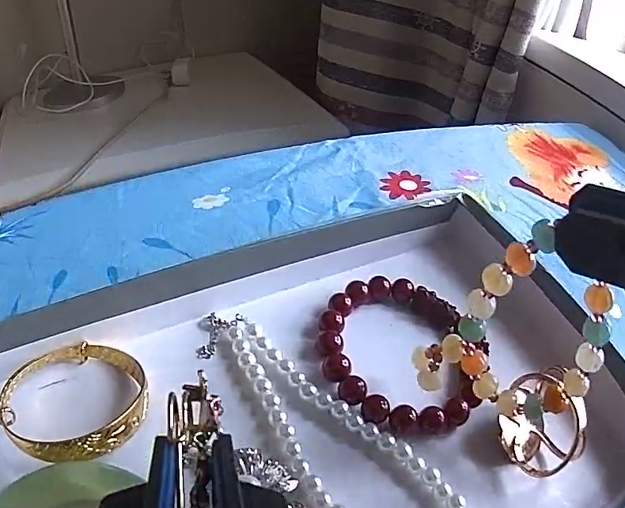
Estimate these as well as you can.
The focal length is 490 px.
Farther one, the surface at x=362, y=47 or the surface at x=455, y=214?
the surface at x=362, y=47
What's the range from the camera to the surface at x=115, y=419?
15.2 cm
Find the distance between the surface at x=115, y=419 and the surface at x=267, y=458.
5.7 cm
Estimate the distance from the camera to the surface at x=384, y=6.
70.7 cm
